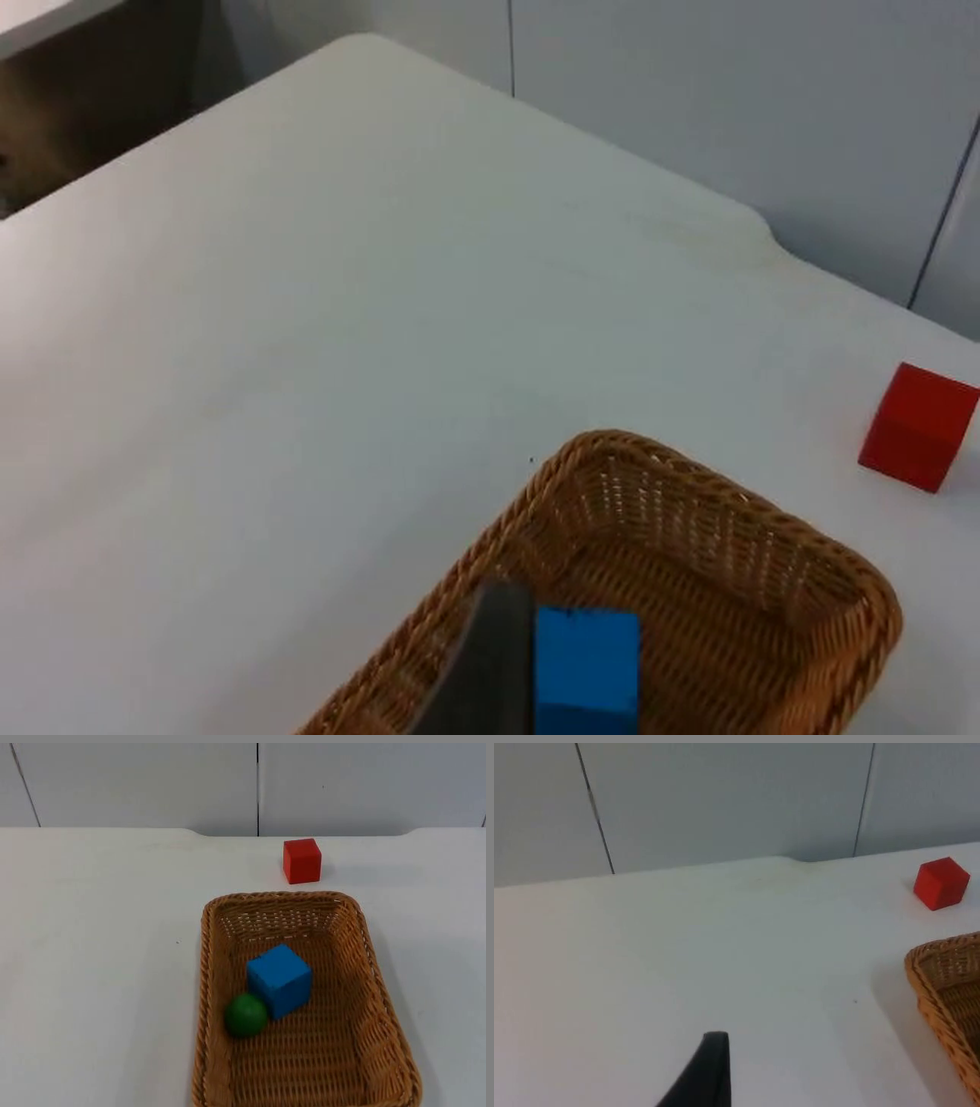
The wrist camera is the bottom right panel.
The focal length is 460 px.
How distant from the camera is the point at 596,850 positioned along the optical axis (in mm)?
707

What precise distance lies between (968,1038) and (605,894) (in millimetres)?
523

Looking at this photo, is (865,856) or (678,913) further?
(865,856)

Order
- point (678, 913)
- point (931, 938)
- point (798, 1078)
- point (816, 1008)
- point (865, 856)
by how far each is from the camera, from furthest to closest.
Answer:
point (865, 856)
point (678, 913)
point (931, 938)
point (816, 1008)
point (798, 1078)

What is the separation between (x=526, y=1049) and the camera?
1.708 ft

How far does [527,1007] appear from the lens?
22.16 inches

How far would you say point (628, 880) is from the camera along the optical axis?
0.73m

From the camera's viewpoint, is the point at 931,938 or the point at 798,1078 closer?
the point at 798,1078

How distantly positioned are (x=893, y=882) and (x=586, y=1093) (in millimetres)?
510

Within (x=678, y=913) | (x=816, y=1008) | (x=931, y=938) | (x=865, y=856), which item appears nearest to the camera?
(x=816, y=1008)

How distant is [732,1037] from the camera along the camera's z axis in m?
0.52

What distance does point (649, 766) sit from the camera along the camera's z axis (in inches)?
24.76

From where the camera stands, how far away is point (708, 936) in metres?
0.64

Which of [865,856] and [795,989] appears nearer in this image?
[795,989]

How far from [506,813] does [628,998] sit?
1.035 ft

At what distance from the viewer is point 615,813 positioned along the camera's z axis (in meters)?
0.67

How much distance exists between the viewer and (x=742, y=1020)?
0.54m

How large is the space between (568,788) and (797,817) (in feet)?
1.10

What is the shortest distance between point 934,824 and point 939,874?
0.613ft

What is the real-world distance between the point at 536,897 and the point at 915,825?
61.5 cm

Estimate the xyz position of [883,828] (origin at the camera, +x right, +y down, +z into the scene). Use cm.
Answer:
(23.6, -17.3, 76.9)

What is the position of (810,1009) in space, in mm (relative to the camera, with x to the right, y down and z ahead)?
(84, 89, 548)

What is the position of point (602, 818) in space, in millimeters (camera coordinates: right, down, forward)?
(-196, -166, 671)
